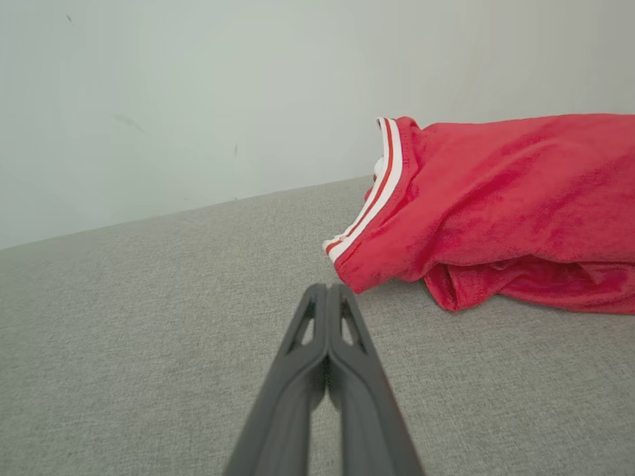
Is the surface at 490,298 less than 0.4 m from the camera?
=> Yes
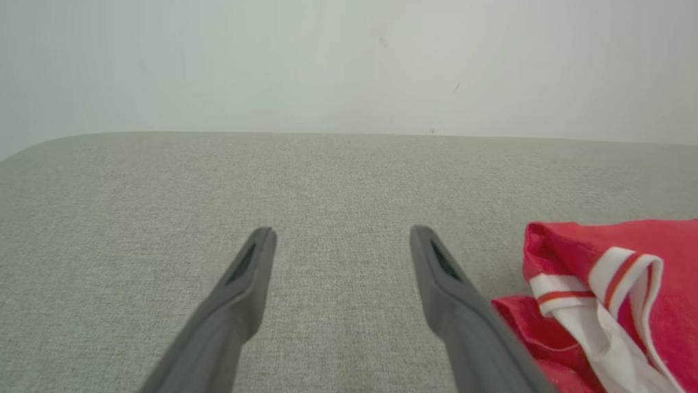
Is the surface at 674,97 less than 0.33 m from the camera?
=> No
